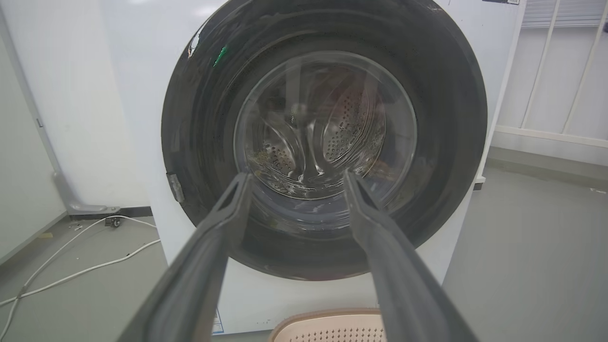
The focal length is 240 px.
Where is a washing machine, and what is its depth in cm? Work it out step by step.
Pixel: (292, 91)
Opposite edges: (139, 166), (477, 166)
Apparent span = 477 − 139 = 338 px
True span ≈ 54.3 cm
Distance from the camera = focal length × true span / apparent span = 240 × 54.3 / 338 = 38.6 cm
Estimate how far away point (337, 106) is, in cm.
39.7
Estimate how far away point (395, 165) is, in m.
0.43
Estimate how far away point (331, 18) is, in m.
0.29
